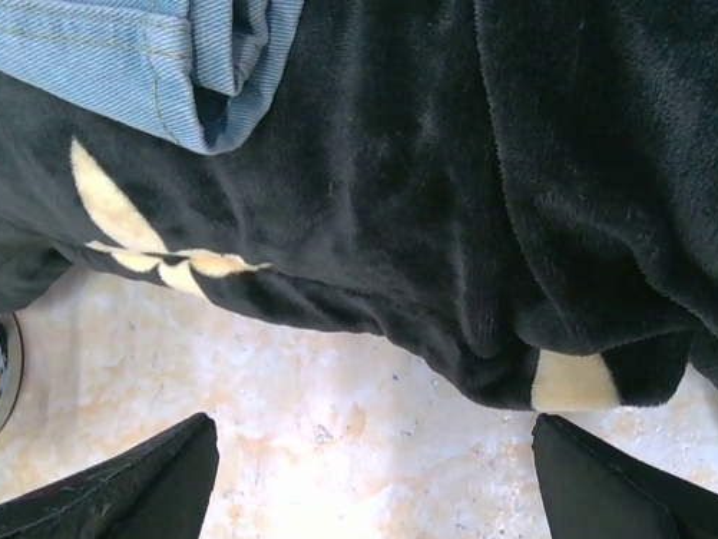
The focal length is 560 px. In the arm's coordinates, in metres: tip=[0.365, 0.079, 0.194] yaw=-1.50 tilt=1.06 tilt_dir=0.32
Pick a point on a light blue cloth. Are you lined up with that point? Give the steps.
Light blue cloth: at (184, 70)
Spot straight below the gripper: (512, 426)
Error right in the image ≈ -0.047 m
Error up in the image ≈ 0.098 m
Image right, in the arm's axes = (cos(yaw), sin(yaw)) = (cos(-1.50), sin(-1.50)) = (0.071, -0.997)
Image up, in the arm's axes = (-sin(yaw), cos(yaw)) = (0.997, 0.071)
Move = error right × image right + error up × image up = -0.047 × (0.071, -0.997) + 0.098 × (0.997, 0.071) = (0.094, 0.054) m
Target = tip + move = (0.365, 0.079) + (0.094, 0.054) = (0.459, 0.133) m
Distance to move = √(0.094² + 0.054²) = 0.108 m
Lined up (within 0.02 m)? 0.108 ≥ 0.02, so no
